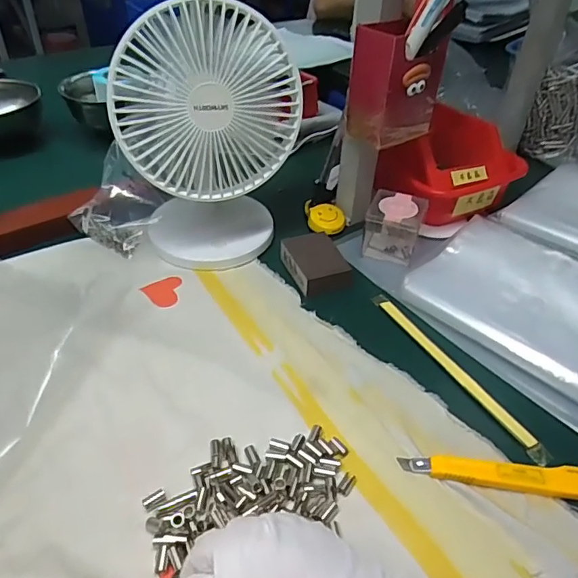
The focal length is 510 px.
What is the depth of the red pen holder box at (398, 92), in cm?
46.9
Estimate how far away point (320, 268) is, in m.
0.50
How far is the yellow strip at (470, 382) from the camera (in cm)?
42.9
